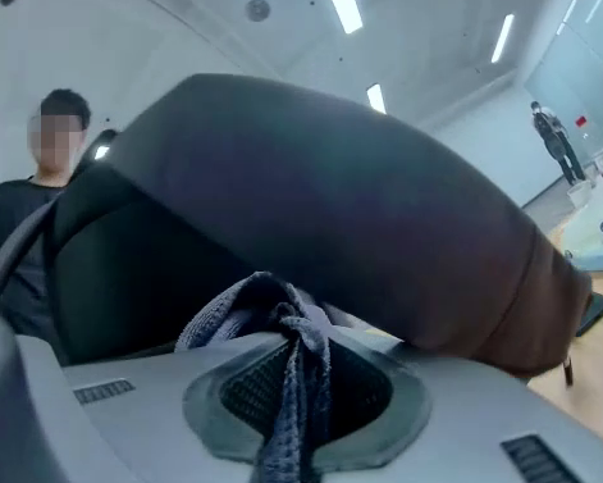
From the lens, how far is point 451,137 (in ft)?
11.027

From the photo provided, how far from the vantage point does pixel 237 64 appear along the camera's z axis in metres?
1.711

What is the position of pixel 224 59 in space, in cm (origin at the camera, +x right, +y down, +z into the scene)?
(-88.9, -201.4, 157.8)

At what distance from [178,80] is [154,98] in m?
0.357

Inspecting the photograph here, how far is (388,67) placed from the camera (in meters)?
2.633

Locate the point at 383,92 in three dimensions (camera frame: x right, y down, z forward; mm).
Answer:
(1712, -3135, 3235)

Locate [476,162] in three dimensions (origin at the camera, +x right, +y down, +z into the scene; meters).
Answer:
(3.881, -1.727, 3.145)

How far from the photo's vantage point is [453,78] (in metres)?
2.850

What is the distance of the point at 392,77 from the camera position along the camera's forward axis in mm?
2889

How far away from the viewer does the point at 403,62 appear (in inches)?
101.08

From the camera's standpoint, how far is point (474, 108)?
297.6 centimetres

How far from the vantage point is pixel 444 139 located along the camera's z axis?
3.435 metres

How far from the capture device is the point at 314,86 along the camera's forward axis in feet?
8.602
